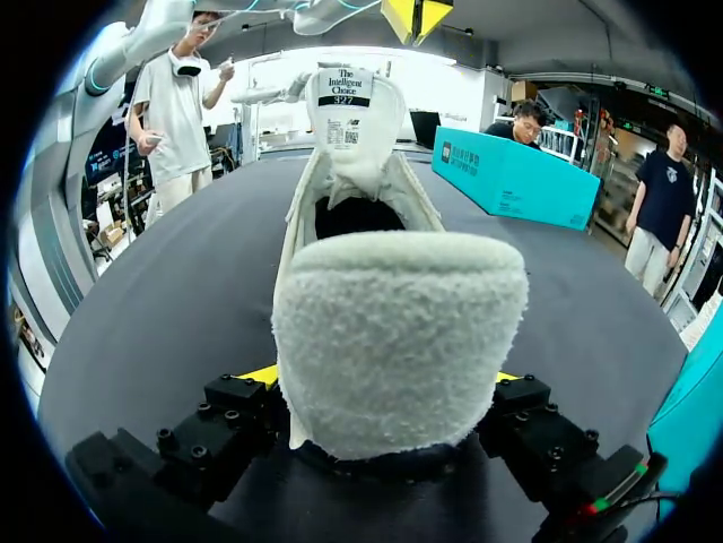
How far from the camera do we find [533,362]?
0.142 meters

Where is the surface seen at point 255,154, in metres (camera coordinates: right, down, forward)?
(-1.108, -1.113, 1.713)

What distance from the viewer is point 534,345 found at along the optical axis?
0.506ft

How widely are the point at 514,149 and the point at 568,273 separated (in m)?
0.211

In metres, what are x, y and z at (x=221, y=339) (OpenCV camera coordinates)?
(-0.114, 0.045, 0.141)

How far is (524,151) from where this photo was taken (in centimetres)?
29.8

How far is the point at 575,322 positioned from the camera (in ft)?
0.571

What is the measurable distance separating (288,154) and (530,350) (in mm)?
1252

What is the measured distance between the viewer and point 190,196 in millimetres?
429

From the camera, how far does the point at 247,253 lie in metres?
0.231

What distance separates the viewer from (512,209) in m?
0.369

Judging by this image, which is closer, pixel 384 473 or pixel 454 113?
pixel 384 473

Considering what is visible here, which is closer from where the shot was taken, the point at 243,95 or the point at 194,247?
the point at 194,247

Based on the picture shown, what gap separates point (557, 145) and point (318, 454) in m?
3.814

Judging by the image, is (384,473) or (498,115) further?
(498,115)

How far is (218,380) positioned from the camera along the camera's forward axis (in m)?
0.066

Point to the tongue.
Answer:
[348,95]

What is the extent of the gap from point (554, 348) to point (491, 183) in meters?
0.310
